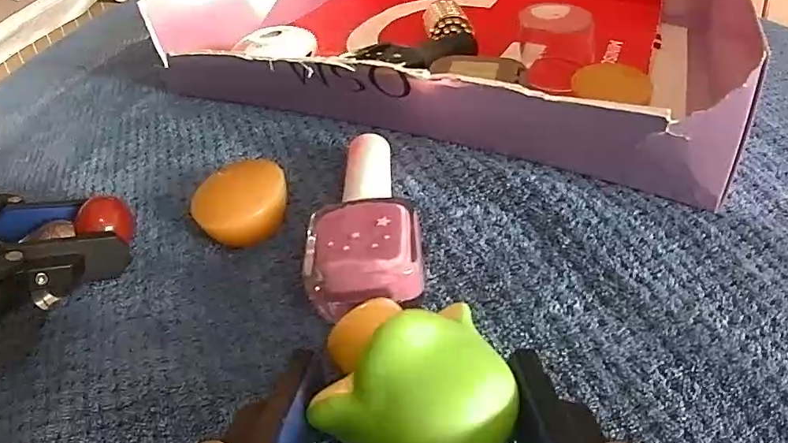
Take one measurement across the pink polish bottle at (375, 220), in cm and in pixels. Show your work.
True span ≈ 3.5 cm
Endpoints: (307, 238), (414, 210)
Span in the image = sqrt((414 - 307)^2 + (238 - 210)^2) = 111 px
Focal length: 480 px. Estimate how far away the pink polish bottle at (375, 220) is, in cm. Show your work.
Depth = focal length * true span / span in the image = 480 * 3.5 / 111 = 15.1 cm
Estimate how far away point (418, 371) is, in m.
0.10
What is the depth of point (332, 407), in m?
0.10
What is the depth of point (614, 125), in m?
0.15
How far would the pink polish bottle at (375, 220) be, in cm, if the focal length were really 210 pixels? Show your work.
Depth = focal length * true span / span in the image = 210 * 3.5 / 111 = 6.6 cm
